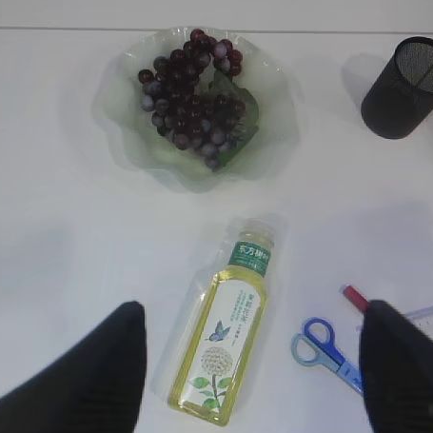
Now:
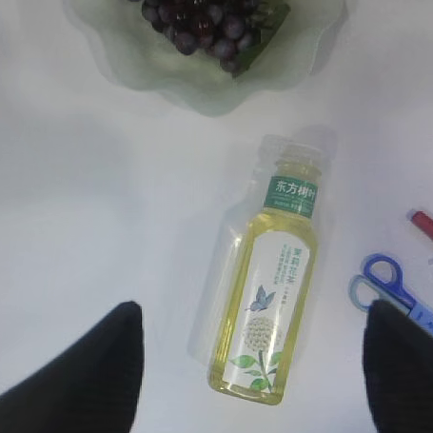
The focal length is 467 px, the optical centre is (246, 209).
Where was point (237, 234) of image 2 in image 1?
[203, 290]
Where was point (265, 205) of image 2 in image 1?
[229, 263]
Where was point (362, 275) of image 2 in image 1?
[302, 334]
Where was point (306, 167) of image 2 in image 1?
[263, 236]
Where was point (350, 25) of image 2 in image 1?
[302, 147]
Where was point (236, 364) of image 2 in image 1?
[192, 385]
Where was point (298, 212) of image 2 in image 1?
[254, 269]
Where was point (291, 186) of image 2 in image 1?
[250, 249]
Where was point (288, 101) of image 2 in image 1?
[253, 194]
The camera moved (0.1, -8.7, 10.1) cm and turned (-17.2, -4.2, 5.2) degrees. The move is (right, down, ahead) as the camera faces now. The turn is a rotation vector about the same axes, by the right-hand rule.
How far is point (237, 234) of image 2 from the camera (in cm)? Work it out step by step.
Same point in image 1: (203, 290)
Lens distortion: small
Corrected for the turn = (203, 290) rotated by (17.2, 4.2, -5.2) degrees = (239, 151)
Disparity in y = 151 - 234 = -83 px
Pixels from centre = 151 - 209 = -58 px
Depth = (focal length * move down - pixels from centre * move ahead) / disparity = (467 * (-8.7) - (-58) * 10.1) / (-83) = (-4062.9 - (-585.8)) / (-83) = -3477.1 / (-83) = 41.9 cm
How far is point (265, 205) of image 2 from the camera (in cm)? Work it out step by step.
Same point in image 1: (229, 263)
Lens distortion: small
Corrected for the turn = (229, 263) rotated by (17.2, 4.2, -5.2) degrees = (262, 121)
Disparity in y = 121 - 205 = -84 px
Pixels from centre = 121 - 209 = -88 px
Depth = (focal length * move down - pixels from centre * move ahead) / disparity = (467 * (-8.7) - (-88) * 10.1) / (-84) = (-4062.9 - (-888.8)) / (-84) = -3174.1 / (-84) = 37.8 cm
